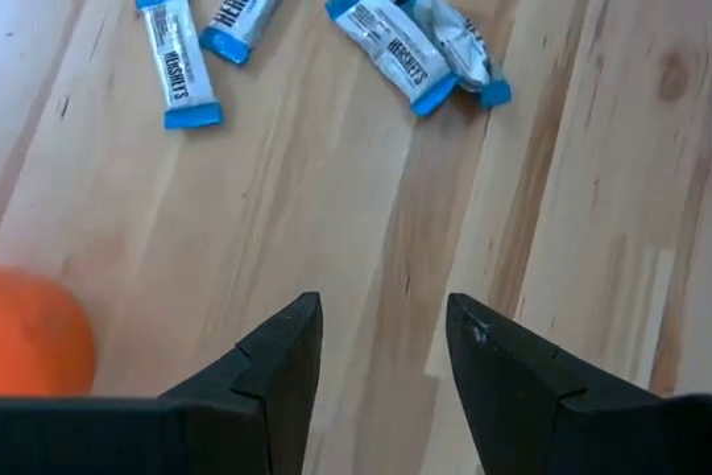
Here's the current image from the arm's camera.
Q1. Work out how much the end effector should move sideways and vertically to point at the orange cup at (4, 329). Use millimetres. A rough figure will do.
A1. left 149, down 36

